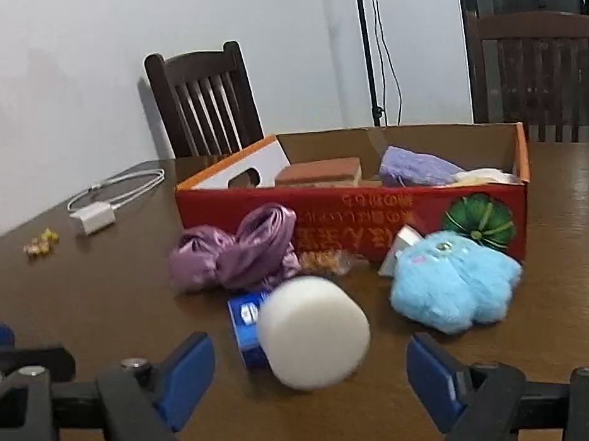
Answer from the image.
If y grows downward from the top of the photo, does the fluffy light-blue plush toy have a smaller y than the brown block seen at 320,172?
No.
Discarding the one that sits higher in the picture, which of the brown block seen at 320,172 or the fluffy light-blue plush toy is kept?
The fluffy light-blue plush toy.
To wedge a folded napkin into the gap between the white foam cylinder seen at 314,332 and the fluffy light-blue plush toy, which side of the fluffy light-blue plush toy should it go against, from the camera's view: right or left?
Left.
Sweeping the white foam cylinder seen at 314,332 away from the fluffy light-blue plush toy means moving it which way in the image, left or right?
Left.
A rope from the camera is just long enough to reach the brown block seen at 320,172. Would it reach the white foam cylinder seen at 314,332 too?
Yes.
